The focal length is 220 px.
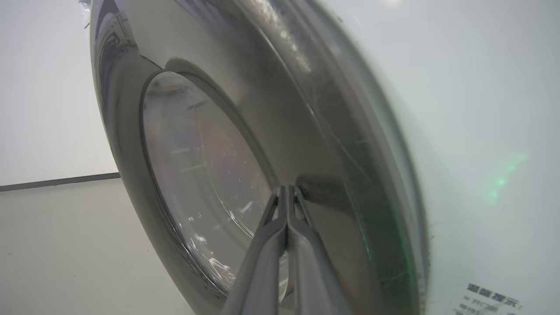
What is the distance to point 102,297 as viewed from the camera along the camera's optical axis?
65.6cm

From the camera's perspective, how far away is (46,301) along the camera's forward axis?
2.012 feet

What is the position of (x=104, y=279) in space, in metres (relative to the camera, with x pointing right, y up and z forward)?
(-0.600, -0.426, 0.720)

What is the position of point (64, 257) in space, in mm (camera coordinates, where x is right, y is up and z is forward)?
(-815, -386, 785)

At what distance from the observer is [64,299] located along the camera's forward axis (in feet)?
2.120

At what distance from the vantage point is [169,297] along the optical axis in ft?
2.136

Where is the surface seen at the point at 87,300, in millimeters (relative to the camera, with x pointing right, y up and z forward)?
(-599, -454, 645)

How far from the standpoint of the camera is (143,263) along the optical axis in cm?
78.0

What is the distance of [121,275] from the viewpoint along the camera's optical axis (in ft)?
2.404

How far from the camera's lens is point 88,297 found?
65.6 cm

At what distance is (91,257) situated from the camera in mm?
803

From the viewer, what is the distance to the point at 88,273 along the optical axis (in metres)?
0.741
